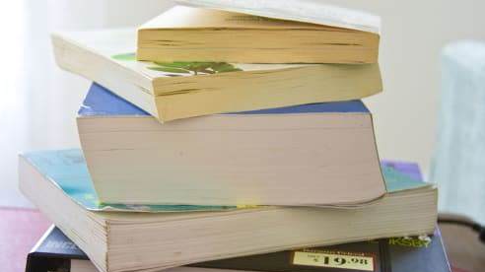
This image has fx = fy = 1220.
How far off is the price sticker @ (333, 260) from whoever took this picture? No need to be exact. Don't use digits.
twenty-seven inches
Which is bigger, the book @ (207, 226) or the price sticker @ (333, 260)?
the book
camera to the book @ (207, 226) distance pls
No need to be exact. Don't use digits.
twenty-six inches
